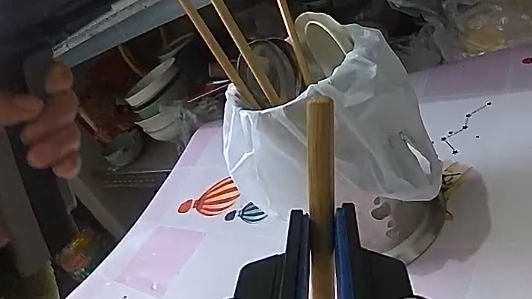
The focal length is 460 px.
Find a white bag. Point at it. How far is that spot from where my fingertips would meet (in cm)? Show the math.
Where the fingertips would meet: pixel (321, 237), depth ≈ 12.9 cm
White bag: pixel (383, 145), depth ≈ 29.0 cm
Forward = object depth − fingertip depth = 29.0 − 12.9 = 16.1 cm
Right of the fingertips ≈ 4.0 cm
Down from the fingertips ≈ -1.5 cm
Total distance = √(forward² + right² + down²) = √(16.1² + 4.0² + (-1.5)²) = 16.7 cm
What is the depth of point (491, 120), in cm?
42.8
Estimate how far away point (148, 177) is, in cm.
98.9
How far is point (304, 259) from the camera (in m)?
0.099
